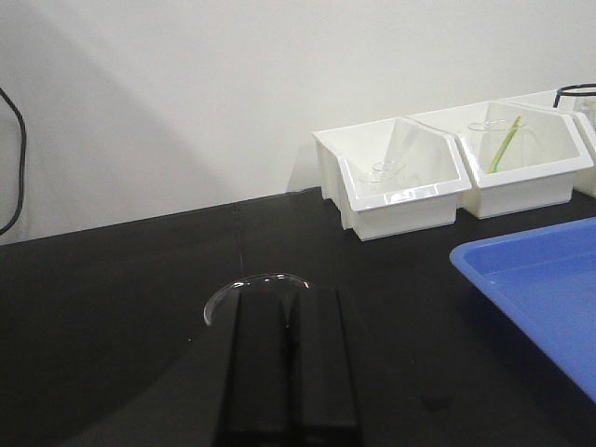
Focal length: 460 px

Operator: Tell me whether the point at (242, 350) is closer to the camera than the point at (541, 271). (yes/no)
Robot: Yes.
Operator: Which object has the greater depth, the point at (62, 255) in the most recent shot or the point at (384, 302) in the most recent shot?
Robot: point at (62, 255) in the most recent shot
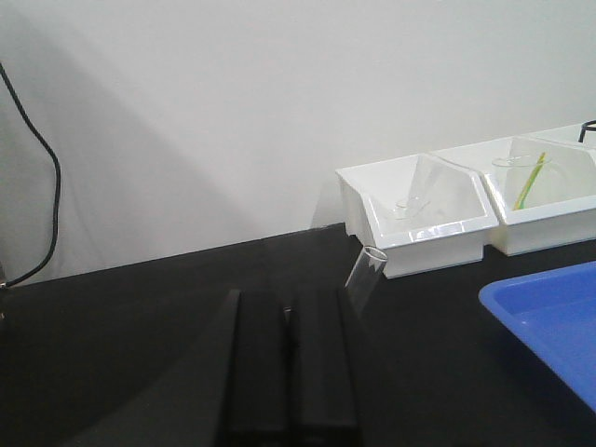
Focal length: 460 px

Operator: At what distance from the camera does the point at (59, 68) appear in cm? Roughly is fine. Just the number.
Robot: 75
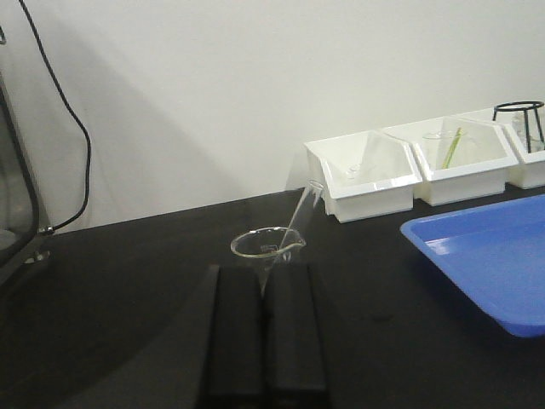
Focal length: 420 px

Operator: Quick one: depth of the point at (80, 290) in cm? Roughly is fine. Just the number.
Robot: 66
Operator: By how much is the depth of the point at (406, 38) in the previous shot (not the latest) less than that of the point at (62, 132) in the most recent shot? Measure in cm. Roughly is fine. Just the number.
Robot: 13
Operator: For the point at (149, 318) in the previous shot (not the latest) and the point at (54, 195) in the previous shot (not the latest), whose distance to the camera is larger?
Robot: point at (54, 195) in the previous shot (not the latest)
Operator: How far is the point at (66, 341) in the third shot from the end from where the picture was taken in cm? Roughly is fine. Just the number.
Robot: 49
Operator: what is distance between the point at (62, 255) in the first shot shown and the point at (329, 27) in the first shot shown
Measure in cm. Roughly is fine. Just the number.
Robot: 56
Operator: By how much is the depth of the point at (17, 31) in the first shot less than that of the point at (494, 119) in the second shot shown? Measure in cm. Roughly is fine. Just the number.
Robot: 13
